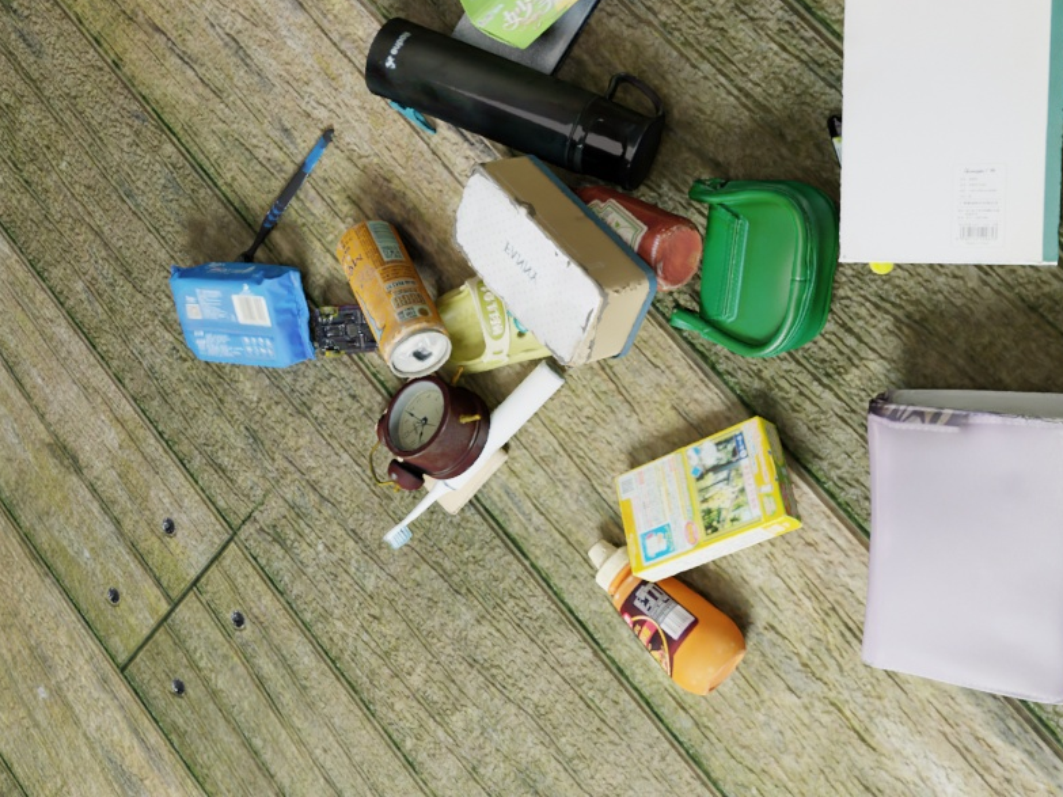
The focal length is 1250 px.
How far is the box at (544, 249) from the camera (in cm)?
93.4
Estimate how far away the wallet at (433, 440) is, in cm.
112.3
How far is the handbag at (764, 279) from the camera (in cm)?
93.7
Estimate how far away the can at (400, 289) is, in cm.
107.4
